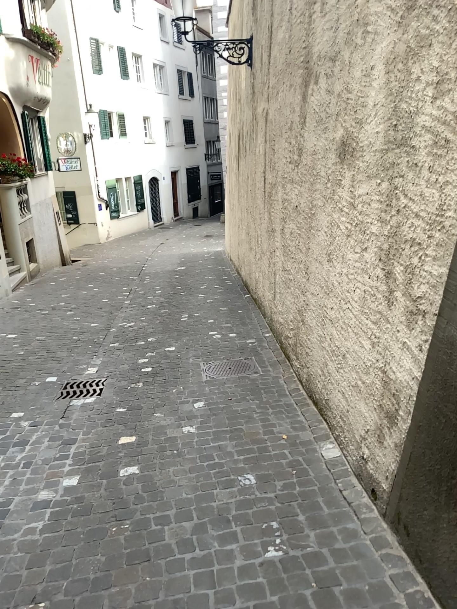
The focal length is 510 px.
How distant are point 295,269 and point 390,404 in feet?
6.71

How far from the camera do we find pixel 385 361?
2125 mm

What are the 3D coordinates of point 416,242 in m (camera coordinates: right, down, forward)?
(0.69, -0.20, 1.84)

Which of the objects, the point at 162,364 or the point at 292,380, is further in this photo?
the point at 162,364

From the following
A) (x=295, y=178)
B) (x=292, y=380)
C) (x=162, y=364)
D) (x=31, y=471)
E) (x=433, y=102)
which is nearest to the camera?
(x=433, y=102)

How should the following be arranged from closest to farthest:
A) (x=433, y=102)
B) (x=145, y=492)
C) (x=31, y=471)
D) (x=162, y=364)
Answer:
(x=433, y=102) → (x=145, y=492) → (x=31, y=471) → (x=162, y=364)

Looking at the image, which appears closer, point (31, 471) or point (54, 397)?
point (31, 471)

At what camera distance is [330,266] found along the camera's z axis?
294cm

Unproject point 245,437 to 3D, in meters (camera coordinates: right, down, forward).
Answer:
(0.11, 0.89, 3.20)

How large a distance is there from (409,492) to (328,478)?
739 millimetres

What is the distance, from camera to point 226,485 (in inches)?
104

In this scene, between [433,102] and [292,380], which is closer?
[433,102]

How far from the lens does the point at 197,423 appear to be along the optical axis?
3.49 meters

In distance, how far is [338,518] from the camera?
228 centimetres

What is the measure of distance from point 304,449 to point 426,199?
174 centimetres

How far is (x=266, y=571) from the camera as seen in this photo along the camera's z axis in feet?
6.59

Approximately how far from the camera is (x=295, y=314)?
4.09m

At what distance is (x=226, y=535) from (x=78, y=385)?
8.51 feet

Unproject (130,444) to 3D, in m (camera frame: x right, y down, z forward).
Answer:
(-0.62, 0.94, 3.24)

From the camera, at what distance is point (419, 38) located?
1792 millimetres

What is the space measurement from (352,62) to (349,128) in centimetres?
32

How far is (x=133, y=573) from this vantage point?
2066mm

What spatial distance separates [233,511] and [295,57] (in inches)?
128
